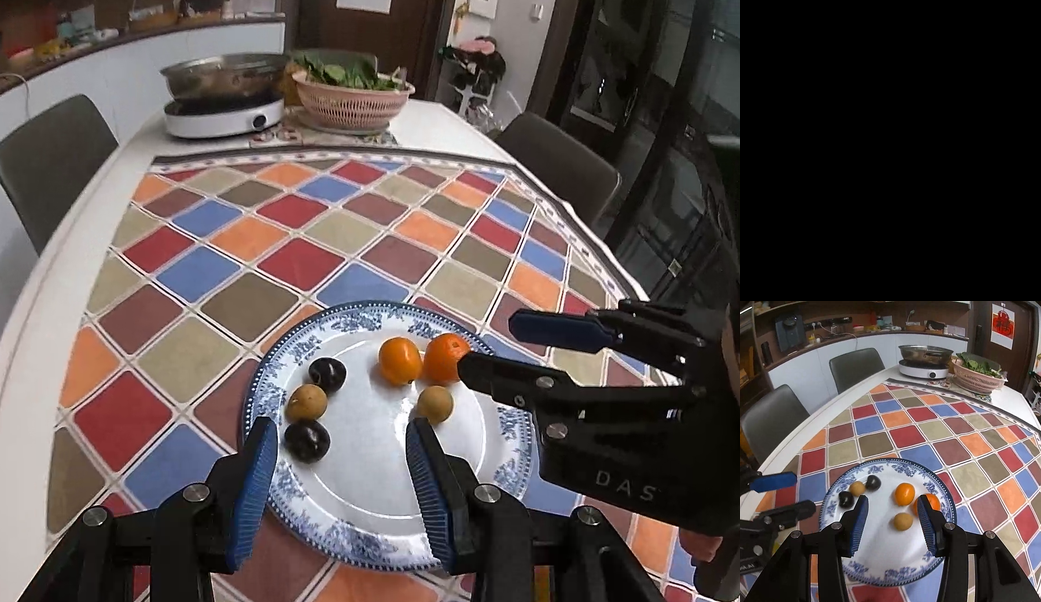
### Work out how far the steel pot at [225, 97] is from the blue-and-white plate at [380, 540]. Answer in cm. No need to be exact.
68

### Work out how far the spot at pixel [397, 451] is from the spot at pixel [512, 306]. Answer in cm. No need to be exact.
21

### Work out how far the spot at pixel [248, 80] is from the spot at pixel [205, 160]. Answer in cm. No need to be exact.
16

### Work out how far the spot at pixel [630, 232] is from the spot at pixel [387, 192]. Answer in cm. No need to be exact.
131

### Which is closest to the camera between the blue-and-white plate at [380, 540] and the spot at pixel [205, 160]?
blue-and-white plate at [380, 540]

### Distance to the spot at pixel [630, 232] exceeds distance to the spot at pixel [387, 192] by how much, in cm? No need to be exact.
71

### From where this photo was taken, how far away is the spot at pixel [512, 306], in cm? No need to be exact.
36

### Which is farther away in this picture, the spot at pixel [248, 80] or the spot at pixel [397, 451]?
spot at pixel [248, 80]

